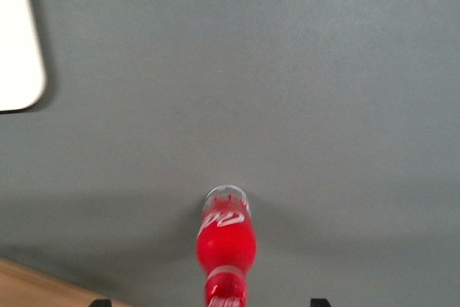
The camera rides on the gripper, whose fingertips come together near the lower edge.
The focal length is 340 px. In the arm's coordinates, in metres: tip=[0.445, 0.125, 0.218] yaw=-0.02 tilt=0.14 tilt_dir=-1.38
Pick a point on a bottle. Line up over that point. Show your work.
Bottle: at (225, 242)
Going straight down, the gripper lands at: (214, 182)
Error right in the picture: about 0.009 m
Error up in the picture: about -0.020 m
Picture right, in the arm's axes = (cos(yaw), sin(yaw)) = (cos(-0.02), sin(-0.02)) = (1.000, -0.020)
Picture up, in the arm's axes = (-sin(yaw), cos(yaw)) = (0.020, 1.000)
Move = error right * picture right + error up * picture up = 0.009 * (1.000, -0.020) + (-0.020) * (0.020, 1.000) = (0.009, -0.020) m
Goal = tip + move = (0.445, 0.125) + (0.009, -0.020) = (0.454, 0.105) m
Length of the move = sqrt(0.009^2 + (-0.020)^2) = 0.022 m
Lined up before moving (within 0.02 m)? 0.022 >= 0.02, so no
